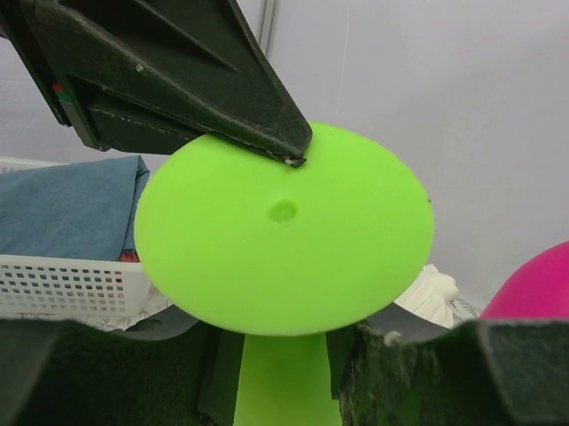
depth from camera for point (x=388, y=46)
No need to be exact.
25 in.

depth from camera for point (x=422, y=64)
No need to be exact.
23 in.

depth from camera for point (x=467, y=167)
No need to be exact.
23 in.

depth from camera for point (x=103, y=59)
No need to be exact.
4 in.

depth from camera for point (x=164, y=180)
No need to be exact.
4 in.

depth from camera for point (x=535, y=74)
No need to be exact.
20 in.

